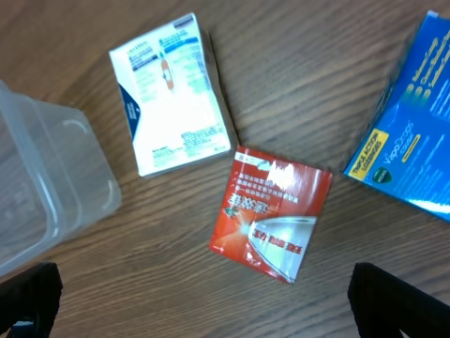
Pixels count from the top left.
Input: How far does the hand have to reach forward to get level with the red packet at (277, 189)? A rough figure will do.
Output: 124 millimeters in the pointing direction.
Input: Which way should the end effector shift to line up with the red packet, left or right?
Output: Right, as far as I can tell.
